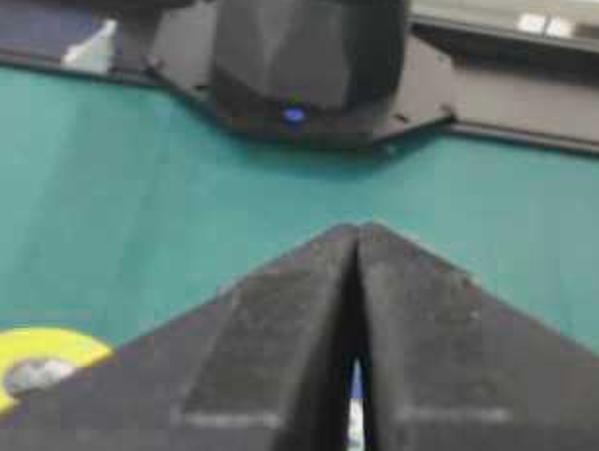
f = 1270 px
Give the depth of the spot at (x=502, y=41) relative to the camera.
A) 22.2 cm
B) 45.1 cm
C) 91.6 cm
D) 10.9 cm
C) 91.6 cm
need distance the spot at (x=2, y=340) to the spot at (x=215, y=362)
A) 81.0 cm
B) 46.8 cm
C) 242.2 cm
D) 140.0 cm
B) 46.8 cm
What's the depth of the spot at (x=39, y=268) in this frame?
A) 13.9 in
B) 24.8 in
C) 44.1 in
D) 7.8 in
B) 24.8 in
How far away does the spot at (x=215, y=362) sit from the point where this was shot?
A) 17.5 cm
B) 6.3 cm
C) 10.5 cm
C) 10.5 cm
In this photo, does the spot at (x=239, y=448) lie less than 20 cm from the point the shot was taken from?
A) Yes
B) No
A) Yes
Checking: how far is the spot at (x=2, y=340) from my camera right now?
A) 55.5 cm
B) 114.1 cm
A) 55.5 cm
